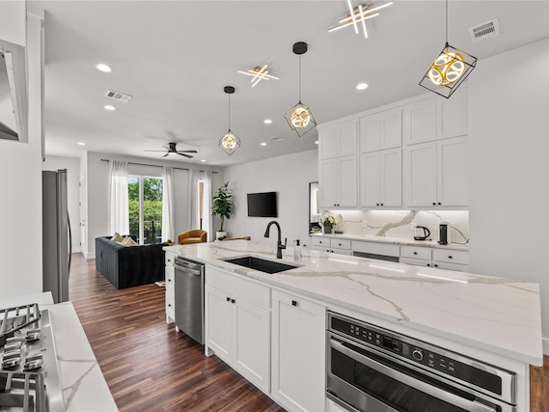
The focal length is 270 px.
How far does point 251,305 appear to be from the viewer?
6.37ft

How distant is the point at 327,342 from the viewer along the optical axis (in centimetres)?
147

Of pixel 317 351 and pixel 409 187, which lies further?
pixel 409 187

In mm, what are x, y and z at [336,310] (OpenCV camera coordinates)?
(323, 552, 1438)

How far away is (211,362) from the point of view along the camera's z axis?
2.39 m

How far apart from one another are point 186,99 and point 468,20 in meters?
3.08

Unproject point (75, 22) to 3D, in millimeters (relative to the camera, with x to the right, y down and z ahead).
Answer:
(-1571, -1446, 2035)

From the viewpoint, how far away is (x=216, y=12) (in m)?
1.99

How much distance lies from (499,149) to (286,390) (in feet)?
9.91

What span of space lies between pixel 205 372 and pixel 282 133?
4.24 metres

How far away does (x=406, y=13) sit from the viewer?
2113 mm

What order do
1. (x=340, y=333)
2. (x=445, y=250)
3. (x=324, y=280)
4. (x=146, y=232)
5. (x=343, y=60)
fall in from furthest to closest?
(x=146, y=232) → (x=445, y=250) → (x=343, y=60) → (x=324, y=280) → (x=340, y=333)

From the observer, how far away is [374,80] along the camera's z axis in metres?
3.19

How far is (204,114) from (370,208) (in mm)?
2964

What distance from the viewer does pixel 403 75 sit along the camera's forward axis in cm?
310

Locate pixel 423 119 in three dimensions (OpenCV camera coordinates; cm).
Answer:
(195, -114, 364)

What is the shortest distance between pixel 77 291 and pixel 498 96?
20.2 feet

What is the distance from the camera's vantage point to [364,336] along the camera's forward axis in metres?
1.31

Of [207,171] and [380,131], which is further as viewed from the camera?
[207,171]

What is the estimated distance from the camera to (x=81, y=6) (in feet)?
6.14

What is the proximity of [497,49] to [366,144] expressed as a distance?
69.1 inches

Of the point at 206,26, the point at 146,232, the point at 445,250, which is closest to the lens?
the point at 206,26

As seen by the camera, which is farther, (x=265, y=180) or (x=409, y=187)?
(x=265, y=180)
